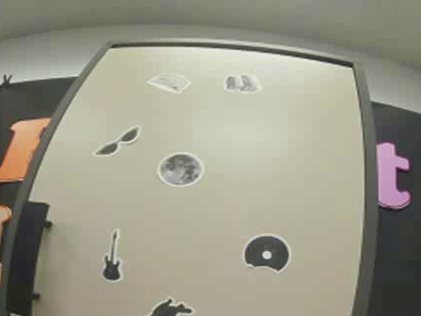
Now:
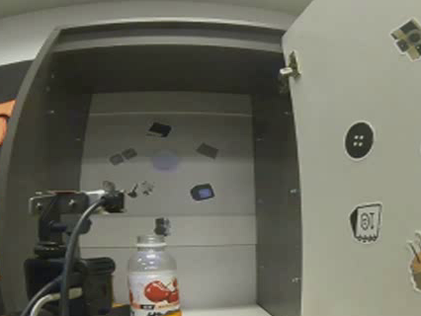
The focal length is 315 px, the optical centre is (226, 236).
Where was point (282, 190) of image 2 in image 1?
hidden
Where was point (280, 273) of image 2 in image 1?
hidden
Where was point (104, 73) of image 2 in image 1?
hidden
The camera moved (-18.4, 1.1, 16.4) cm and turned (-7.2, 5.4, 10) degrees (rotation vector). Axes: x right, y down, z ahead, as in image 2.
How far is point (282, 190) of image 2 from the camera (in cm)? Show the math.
Match in image 1: hidden, so can't triangulate
Depth by eye: about 50.5 cm
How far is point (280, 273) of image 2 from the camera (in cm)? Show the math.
Match in image 1: hidden, so can't triangulate
Depth by eye: about 52.6 cm
